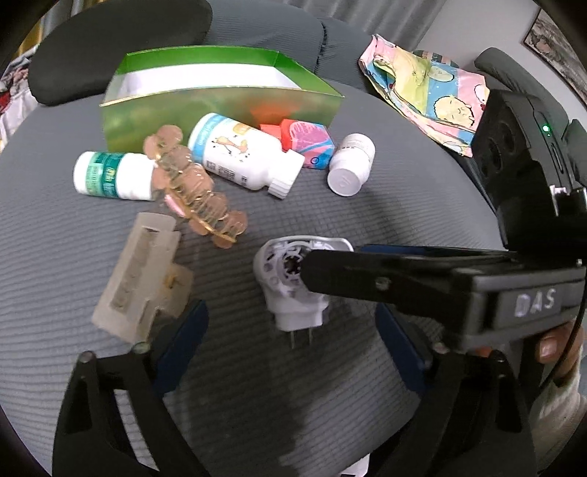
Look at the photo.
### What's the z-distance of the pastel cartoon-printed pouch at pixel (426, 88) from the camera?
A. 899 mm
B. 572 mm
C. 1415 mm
B. 572 mm

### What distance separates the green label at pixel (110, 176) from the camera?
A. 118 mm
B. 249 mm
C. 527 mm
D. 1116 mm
A. 118 mm

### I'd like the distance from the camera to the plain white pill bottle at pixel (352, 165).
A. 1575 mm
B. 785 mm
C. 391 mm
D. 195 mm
D. 195 mm

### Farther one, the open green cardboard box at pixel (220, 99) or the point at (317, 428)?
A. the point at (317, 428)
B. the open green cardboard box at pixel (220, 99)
B. the open green cardboard box at pixel (220, 99)

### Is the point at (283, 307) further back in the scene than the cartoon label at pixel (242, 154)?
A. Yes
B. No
B. No

